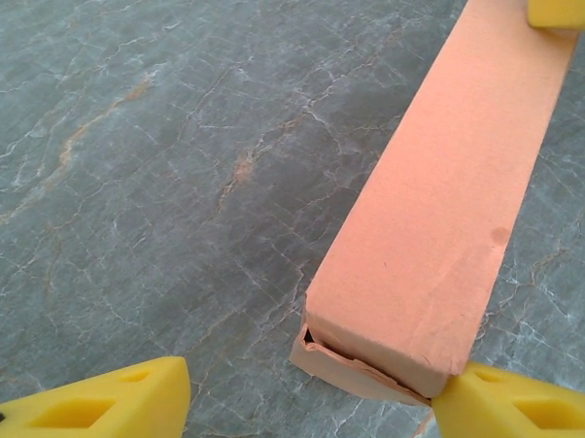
Compute the up-down displacement of the salmon-orange thin cardboard box near 398,293 from the gripper's pointing axis in the gripper's own frame. -> 0.9 inches up.
gripper has to go right for the salmon-orange thin cardboard box near 398,293? True or false? -> True.
